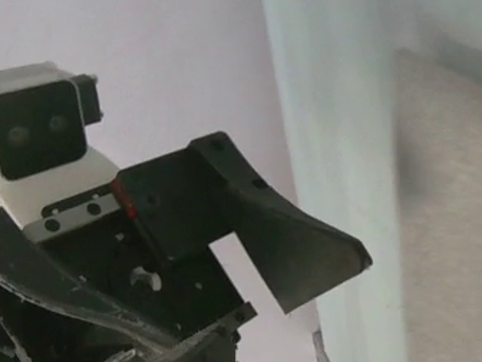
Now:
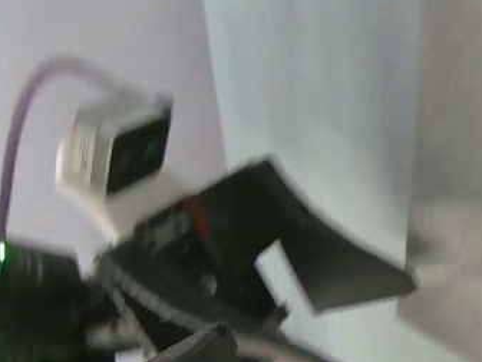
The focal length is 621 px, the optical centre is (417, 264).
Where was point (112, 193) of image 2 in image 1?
moved
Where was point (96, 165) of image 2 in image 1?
moved
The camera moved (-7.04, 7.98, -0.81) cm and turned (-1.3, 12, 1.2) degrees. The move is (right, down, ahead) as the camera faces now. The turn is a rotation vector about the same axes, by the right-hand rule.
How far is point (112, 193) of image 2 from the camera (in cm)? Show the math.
Match in image 1: it moved, so can't triangulate
Depth by eye ≈ 30.7 cm
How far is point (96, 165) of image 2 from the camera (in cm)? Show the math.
Match in image 1: it moved, so can't triangulate
Depth by eye ≈ 29.5 cm
